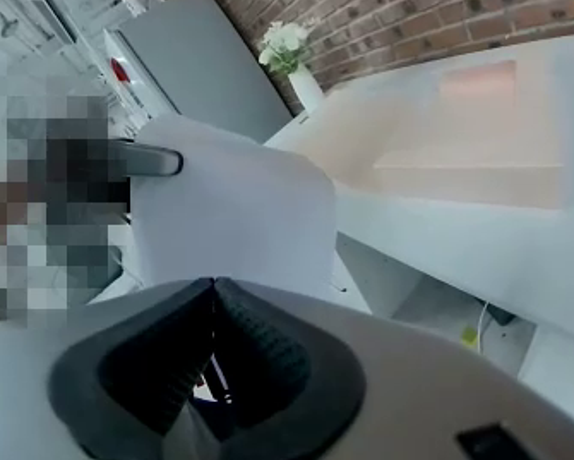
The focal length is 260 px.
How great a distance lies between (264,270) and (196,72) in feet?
3.588

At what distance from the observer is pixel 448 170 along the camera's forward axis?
0.987 ft

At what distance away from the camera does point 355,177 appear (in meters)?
0.462

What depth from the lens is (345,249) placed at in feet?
2.534

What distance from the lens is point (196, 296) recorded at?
94 millimetres

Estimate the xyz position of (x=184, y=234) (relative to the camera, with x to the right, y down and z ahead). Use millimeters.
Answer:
(-98, 7, 241)

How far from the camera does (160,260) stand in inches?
9.65

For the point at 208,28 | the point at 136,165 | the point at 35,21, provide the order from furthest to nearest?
the point at 35,21, the point at 208,28, the point at 136,165

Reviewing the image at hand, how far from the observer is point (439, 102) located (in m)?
0.490

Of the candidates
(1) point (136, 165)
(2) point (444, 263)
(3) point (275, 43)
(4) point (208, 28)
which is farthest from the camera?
(4) point (208, 28)

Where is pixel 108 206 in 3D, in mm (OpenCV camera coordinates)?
(-188, -16, 235)

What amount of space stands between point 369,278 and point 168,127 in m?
0.797

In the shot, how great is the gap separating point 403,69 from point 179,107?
90.8 centimetres

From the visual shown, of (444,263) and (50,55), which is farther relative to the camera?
(50,55)

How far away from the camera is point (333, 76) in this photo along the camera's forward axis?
0.967 meters

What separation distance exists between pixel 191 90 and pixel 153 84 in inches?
6.98

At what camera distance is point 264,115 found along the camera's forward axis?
1234 millimetres

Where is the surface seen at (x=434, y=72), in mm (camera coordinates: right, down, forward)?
(413, -377, 587)

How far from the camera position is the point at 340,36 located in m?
0.779

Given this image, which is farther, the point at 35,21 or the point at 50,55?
the point at 50,55

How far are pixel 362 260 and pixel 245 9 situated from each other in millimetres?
1180

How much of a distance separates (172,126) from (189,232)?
111 millimetres

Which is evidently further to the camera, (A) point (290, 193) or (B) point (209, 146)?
(A) point (290, 193)
